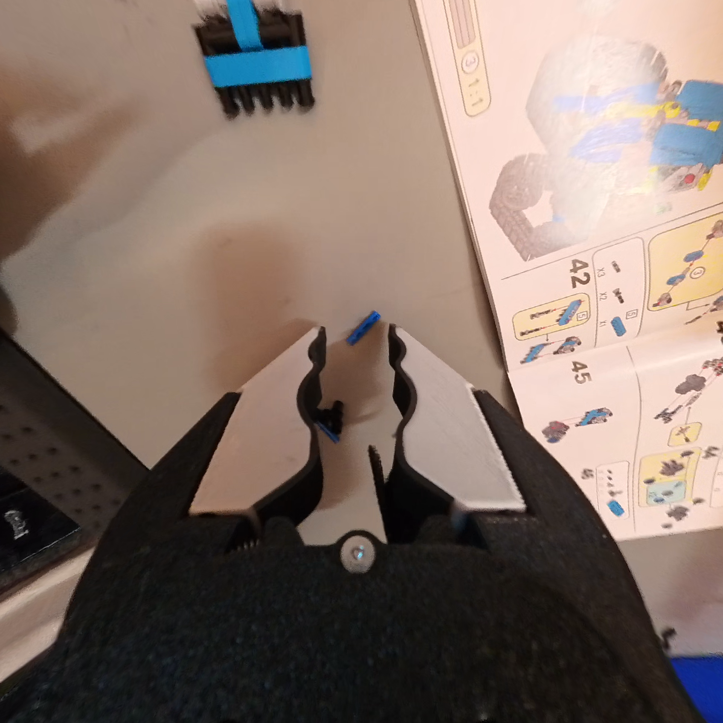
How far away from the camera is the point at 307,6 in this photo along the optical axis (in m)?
0.110

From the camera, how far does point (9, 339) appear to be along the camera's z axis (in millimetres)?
202

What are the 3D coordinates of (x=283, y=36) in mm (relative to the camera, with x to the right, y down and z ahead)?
(-27, -113, 105)

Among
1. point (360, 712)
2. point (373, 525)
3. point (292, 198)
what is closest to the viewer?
point (360, 712)

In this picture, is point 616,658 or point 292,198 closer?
point 616,658

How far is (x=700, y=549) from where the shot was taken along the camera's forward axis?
235 mm

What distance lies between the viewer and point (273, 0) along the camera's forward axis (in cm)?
9.9

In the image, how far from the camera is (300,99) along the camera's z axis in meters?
0.119

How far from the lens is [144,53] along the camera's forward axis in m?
0.121

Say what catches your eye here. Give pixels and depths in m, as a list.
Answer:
- small blue pin [363, 328]: 0.168 m
- blue-and-black brick assembly [256, 66]: 0.111 m
- open instruction booklet [586, 273]: 0.134 m
- small black connector [331, 411]: 0.201 m

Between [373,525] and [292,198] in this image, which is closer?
[292,198]

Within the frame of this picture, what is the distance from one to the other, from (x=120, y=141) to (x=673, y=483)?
0.370 metres

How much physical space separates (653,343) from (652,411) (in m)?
0.039

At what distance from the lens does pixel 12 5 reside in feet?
0.385

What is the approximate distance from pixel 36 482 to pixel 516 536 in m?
0.359

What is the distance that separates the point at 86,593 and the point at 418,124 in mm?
169

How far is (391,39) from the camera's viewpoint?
0.368ft

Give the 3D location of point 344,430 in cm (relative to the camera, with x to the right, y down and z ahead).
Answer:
(-1.2, 4.9, 21.4)
